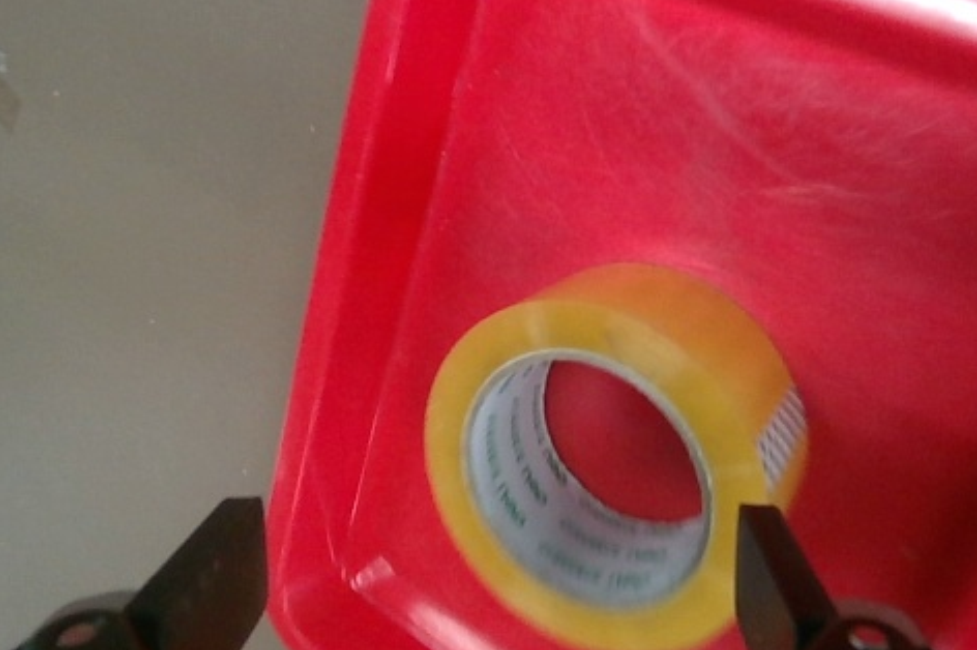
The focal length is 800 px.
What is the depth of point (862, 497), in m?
0.245
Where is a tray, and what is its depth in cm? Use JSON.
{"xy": [826, 145], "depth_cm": 23.1}
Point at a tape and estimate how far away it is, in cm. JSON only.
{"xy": [609, 456], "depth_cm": 28.7}
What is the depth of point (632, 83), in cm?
25.5
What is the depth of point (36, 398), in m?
0.461
